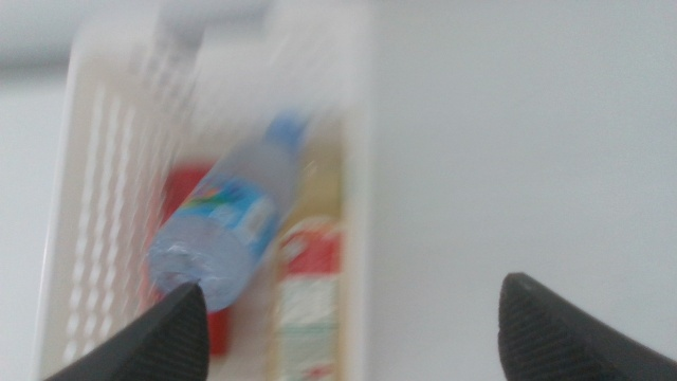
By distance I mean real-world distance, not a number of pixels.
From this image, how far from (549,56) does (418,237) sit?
0.644 feet

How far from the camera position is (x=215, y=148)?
41.9 cm

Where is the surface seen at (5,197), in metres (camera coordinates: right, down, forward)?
(-0.327, 0.004, 0.464)

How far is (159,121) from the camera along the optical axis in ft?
1.209

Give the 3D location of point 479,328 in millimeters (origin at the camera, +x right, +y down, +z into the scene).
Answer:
(105, 105, 371)

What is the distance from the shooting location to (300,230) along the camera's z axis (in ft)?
1.099

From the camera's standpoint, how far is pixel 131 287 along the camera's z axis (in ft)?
1.064

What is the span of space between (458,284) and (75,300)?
0.877 feet

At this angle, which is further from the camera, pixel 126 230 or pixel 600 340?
pixel 126 230

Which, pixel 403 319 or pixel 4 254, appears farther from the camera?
pixel 4 254

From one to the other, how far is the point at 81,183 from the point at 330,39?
18.3cm

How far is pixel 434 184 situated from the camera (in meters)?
0.407

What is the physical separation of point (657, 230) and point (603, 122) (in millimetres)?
95

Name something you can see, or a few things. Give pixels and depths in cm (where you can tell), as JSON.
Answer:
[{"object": "clear water bottle", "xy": [227, 227]}, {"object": "red can", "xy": [183, 184], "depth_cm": 38.3}]

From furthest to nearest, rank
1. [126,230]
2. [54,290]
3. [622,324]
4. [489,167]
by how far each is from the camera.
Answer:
[489,167] > [622,324] > [126,230] > [54,290]

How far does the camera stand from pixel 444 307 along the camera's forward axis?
37.9 centimetres

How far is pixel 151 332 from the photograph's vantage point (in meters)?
0.089

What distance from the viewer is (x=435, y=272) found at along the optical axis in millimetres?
387
